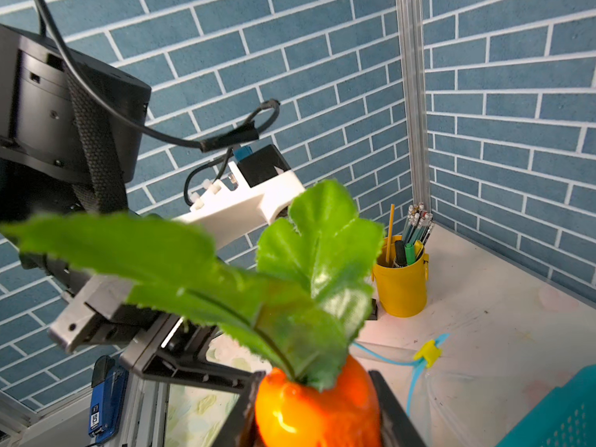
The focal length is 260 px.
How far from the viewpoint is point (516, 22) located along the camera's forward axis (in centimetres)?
38.3

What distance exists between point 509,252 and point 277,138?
0.538 m

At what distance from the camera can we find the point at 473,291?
489 mm

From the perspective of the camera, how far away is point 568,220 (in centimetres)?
41.2

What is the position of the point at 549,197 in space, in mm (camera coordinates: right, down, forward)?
(426, -41, 426)

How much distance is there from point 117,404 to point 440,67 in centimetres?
89.0

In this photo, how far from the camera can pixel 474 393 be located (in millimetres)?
357

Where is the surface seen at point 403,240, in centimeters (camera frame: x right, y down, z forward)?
(18.0, 2.9, 43.9)

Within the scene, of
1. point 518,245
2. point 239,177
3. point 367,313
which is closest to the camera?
point 367,313

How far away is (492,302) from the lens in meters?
0.458

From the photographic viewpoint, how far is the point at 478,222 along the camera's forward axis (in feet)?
1.929

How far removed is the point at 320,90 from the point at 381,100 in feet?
0.502

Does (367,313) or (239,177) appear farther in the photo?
(239,177)

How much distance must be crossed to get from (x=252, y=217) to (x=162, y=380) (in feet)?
0.323

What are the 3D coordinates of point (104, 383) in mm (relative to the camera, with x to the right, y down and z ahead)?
(-374, 291, 528)

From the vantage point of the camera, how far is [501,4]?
1.288 feet

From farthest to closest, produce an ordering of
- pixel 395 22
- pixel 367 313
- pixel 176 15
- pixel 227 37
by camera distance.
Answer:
pixel 395 22 > pixel 227 37 > pixel 176 15 > pixel 367 313

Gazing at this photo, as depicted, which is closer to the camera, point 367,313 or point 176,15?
point 367,313

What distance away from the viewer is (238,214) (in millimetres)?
177

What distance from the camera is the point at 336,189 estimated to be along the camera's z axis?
0.091 meters

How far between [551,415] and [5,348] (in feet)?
2.754

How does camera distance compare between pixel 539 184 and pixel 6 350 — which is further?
pixel 6 350

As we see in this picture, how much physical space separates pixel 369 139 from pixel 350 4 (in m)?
0.241
